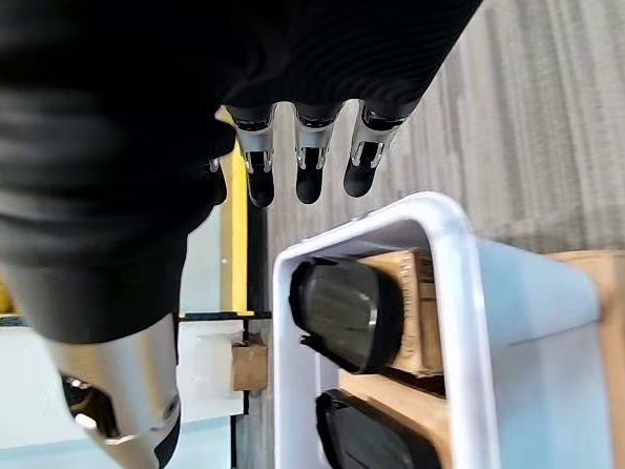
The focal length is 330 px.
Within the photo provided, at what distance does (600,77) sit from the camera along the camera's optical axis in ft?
1.746

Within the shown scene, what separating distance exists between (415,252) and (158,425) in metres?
0.306

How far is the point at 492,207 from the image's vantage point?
658mm

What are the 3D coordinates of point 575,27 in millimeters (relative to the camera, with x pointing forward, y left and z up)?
(570, -422, 332)

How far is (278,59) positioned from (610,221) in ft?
1.983

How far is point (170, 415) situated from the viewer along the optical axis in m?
0.079

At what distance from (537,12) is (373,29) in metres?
0.760

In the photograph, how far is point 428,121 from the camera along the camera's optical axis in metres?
0.816

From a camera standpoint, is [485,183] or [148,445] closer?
[148,445]

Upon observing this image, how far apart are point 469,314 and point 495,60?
64.2 cm

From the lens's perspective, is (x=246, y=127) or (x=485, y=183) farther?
(x=485, y=183)

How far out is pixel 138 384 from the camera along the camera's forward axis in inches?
2.54

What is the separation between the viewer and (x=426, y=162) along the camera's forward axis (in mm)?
807

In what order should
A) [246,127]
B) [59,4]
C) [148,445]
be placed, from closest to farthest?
[59,4] < [148,445] < [246,127]

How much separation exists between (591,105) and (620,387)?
0.404 m

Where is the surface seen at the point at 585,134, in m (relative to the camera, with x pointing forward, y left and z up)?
(0.539, -0.415, 0.152)

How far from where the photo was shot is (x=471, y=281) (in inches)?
9.44

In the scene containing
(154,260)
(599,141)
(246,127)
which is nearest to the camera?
(154,260)

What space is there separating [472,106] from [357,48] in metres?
0.752

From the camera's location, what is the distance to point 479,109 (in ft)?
2.311

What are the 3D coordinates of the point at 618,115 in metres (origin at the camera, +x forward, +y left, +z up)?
(0.507, -0.437, 0.170)

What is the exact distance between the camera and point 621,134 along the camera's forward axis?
1.644 ft
